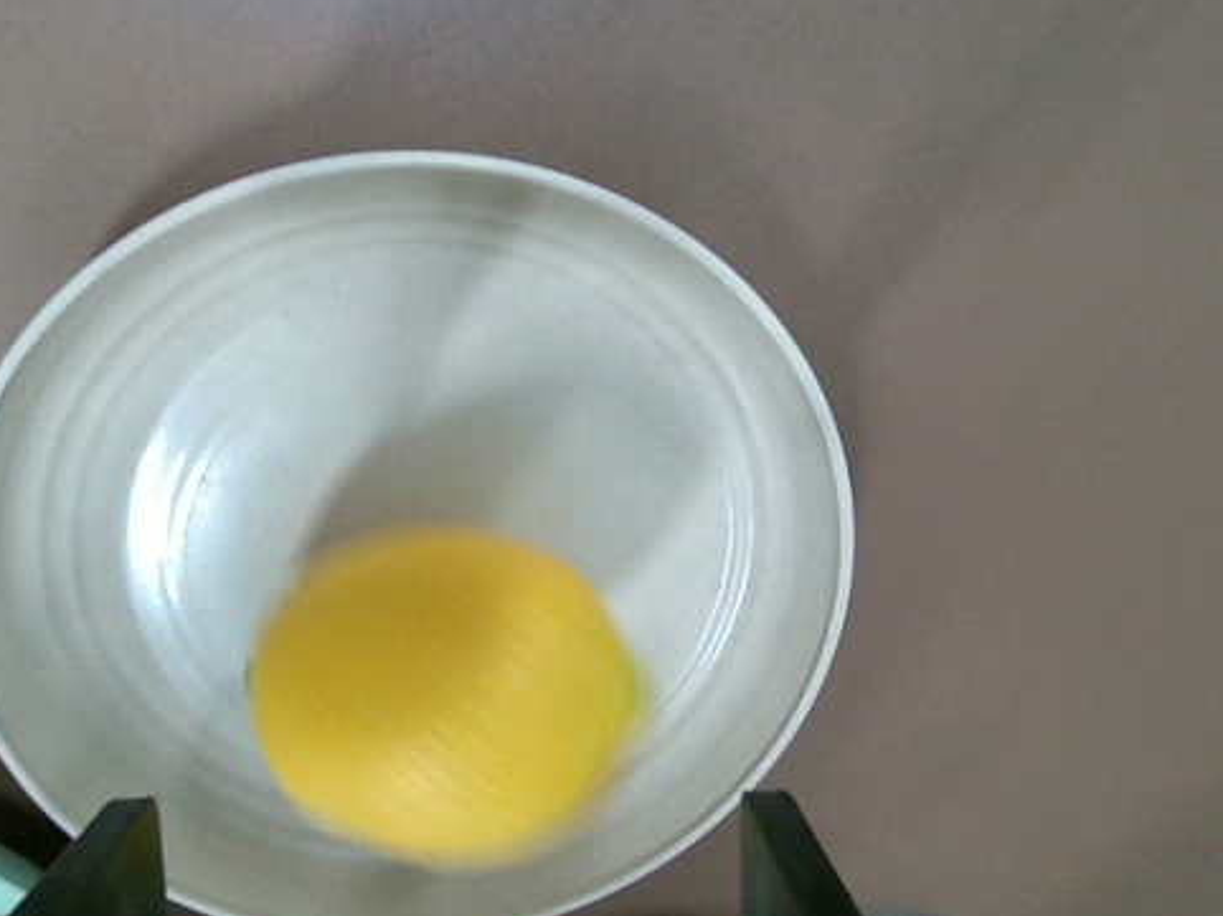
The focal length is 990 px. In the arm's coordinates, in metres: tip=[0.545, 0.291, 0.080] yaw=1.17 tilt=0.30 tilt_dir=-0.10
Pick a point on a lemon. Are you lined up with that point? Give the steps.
Lemon: at (442, 676)
Where the gripper would land: (445, 681)
Error right in the image ≈ -0.001 m
Error up in the image ≈ 0.001 m
Image right, in the arm's axes = (cos(yaw), sin(yaw)) = (cos(1.17), sin(1.17)) = (0.390, 0.921)
Image up, in the arm's axes = (-sin(yaw), cos(yaw)) = (-0.921, 0.390)
Move = error right · image right + error up · image up = -0.001 · (0.390, 0.921) + 0.001 · (-0.921, 0.390) = (-0.001, -0.001) m
Goal = tip + move = (0.545, 0.291) + (-0.001, -0.001) = (0.544, 0.290) m
Distance to move = √((-0.001)² + (-0.001)²) = 0.001 m
Lined up (within 0.02 m)? 0.001 < 0.02, so yes
